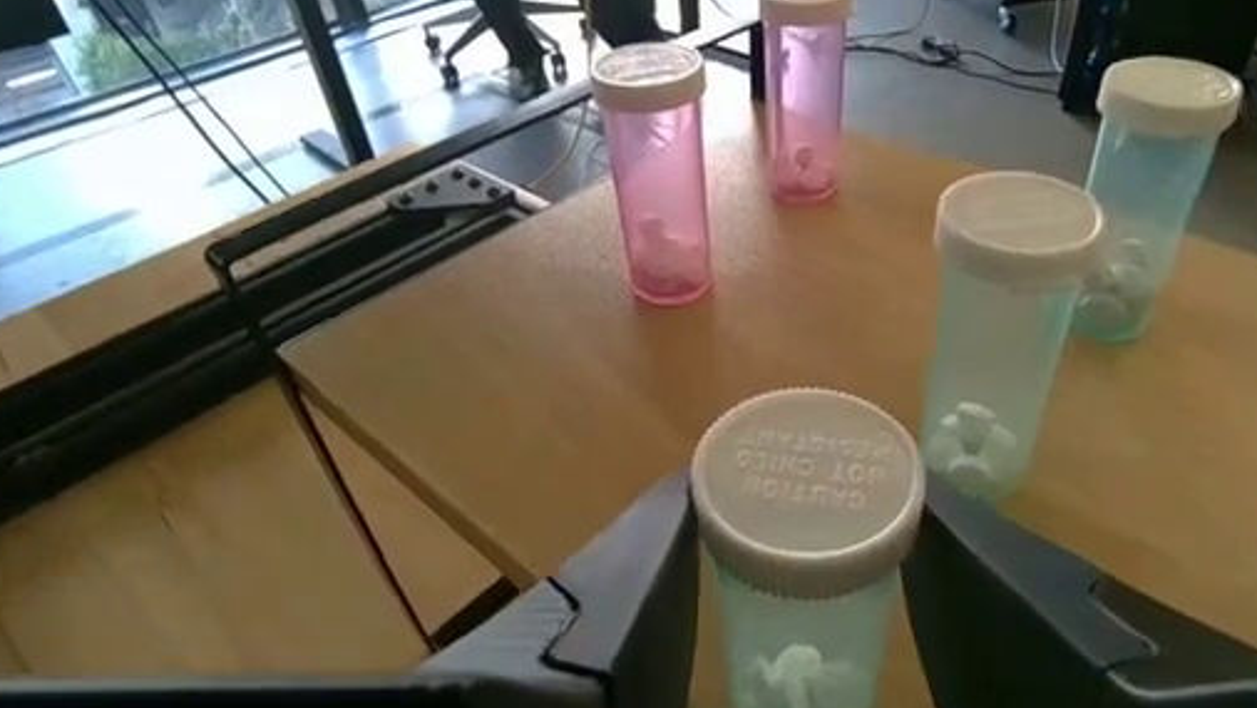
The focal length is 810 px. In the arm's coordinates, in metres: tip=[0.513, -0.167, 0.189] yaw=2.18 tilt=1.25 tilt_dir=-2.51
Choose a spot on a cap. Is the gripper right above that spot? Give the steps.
Cap: pixel (808, 478)
Going straight down, the gripper lands at: (812, 505)
Gap right in the picture ≈ -0.001 m
Gap up in the picture ≈ -0.007 m (measured in the arm's xy plane; from this camera angle, the point appears above the landing spot)
Picture right, in the arm's axes = (cos(yaw), sin(yaw)) = (cos(2.18), sin(2.18)) = (-0.572, 0.820)
Picture up, in the arm's axes = (-sin(yaw), cos(yaw)) = (-0.820, -0.572)
Move = gap right · picture right + gap up · picture up = -0.001 · (-0.572, 0.820) + (-0.007) · (-0.820, -0.572) = (0.006, 0.003) m
Target = tip + move = (0.513, -0.167) + (0.006, 0.003) = (0.519, -0.164) m
Length of the move = √(0.006² + 0.003²) = 0.007 m
Lined up (within 0.02 m)? 0.007 < 0.02, so yes
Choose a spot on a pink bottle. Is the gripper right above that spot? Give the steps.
Pink bottle: pixel (649, 78)
Going straight down, the gripper lands at: (812, 505)
Gap right in the picture ≈ -0.028 m
Gap up in the picture ≈ 0.109 m
Picture right, in the arm's axes = (cos(yaw), sin(yaw)) = (cos(2.18), sin(2.18)) = (-0.572, 0.820)
Picture up, in the arm's axes = (-sin(yaw), cos(yaw)) = (-0.820, -0.572)
Move = gap right · picture right + gap up · picture up = -0.028 · (-0.572, 0.820) + 0.109 · (-0.820, -0.572) = (-0.073, -0.085) m
Target = tip + move = (0.513, -0.167) + (-0.073, -0.085) = (0.440, -0.252) m
Length of the move = √((-0.073)² + (-0.085)²) = 0.112 m
Lined up (within 0.02 m)? 0.112 ≥ 0.02, so no
